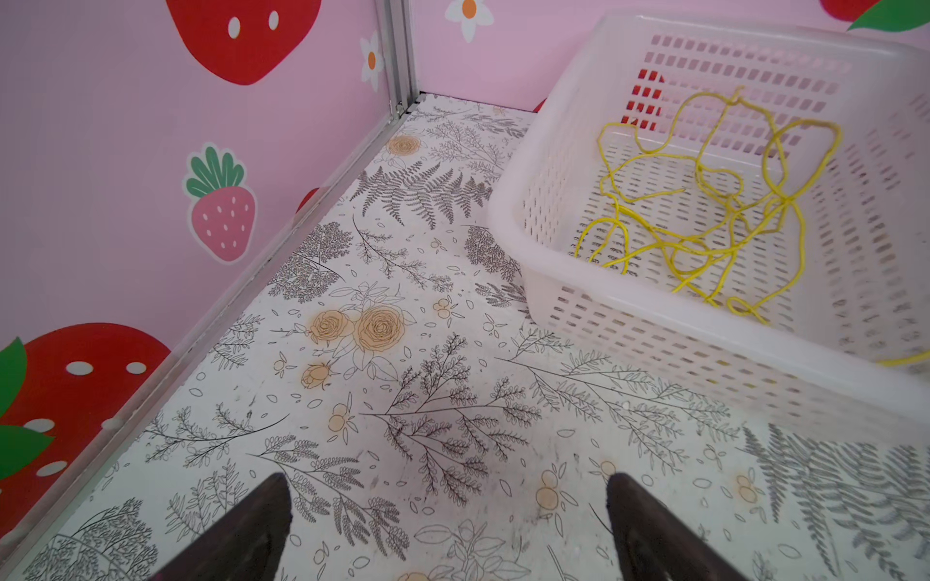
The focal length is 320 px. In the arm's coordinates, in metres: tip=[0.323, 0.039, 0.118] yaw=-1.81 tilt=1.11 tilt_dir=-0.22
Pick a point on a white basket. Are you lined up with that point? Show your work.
White basket: at (796, 370)
Where the gripper would land if lowered straight down: (455, 528)
Gap right in the picture ≈ 0.129 m
Gap up in the picture ≈ 0.038 m
Picture right, in the arm's axes = (cos(yaw), sin(yaw)) = (cos(-1.81), sin(-1.81)) = (-0.237, -0.972)
Picture up, in the arm's axes = (-sin(yaw), cos(yaw)) = (0.972, -0.237)
Move = gap right · picture right + gap up · picture up = 0.129 · (-0.237, -0.972) + 0.038 · (0.972, -0.237) = (0.006, -0.134) m
Goal = tip + move = (0.323, 0.039) + (0.006, -0.134) = (0.329, -0.095) m
Distance to move = √(0.006² + (-0.134)²) = 0.134 m
Lined up (within 0.02 m)? 0.134 ≥ 0.02, so no
